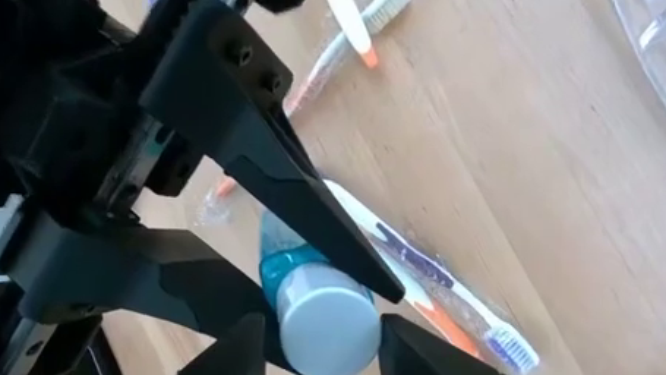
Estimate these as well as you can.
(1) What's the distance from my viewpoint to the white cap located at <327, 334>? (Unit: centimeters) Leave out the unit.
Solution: 10.7
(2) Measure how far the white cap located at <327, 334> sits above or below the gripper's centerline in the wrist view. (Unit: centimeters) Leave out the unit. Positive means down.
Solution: -0.1
